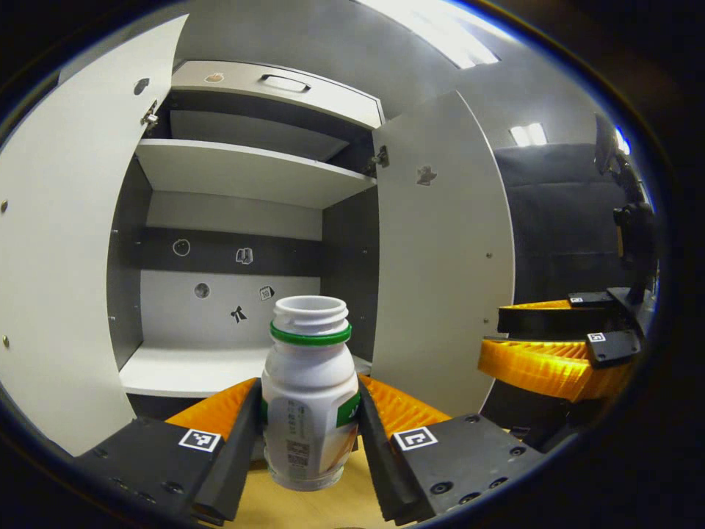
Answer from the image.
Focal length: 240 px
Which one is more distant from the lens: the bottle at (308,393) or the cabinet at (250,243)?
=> the cabinet
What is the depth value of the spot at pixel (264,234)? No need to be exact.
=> about 23 inches
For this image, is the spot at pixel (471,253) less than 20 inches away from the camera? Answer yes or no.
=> yes
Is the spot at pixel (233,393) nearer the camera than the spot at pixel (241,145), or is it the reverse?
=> the spot at pixel (233,393)
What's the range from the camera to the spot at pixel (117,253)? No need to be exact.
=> about 9 inches
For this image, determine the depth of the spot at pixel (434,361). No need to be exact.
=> about 13 inches
